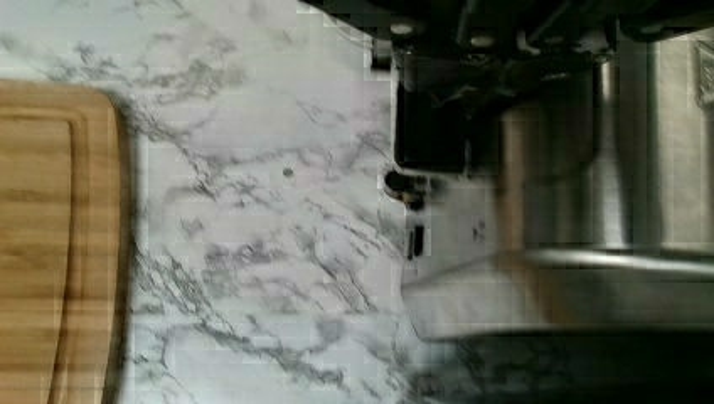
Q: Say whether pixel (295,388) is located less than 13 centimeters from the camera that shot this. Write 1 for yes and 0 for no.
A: 0
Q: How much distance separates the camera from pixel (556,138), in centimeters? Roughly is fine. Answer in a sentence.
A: In this image, the depth of pixel (556,138) is roughly 15 centimeters.
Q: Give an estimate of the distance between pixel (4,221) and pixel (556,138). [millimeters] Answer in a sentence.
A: The Euclidean distance from pixel (4,221) to pixel (556,138) measures 278 millimeters.
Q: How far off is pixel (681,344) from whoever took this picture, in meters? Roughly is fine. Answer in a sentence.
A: Along the camera's viewing axis, pixel (681,344) is 0.33 meters out.
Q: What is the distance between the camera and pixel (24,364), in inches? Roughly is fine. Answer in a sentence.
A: The z-distance from the camera to pixel (24,364) is 10 inches.
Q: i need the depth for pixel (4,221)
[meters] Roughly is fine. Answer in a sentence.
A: From the lens, pixel (4,221) is about 0.28 meters away.
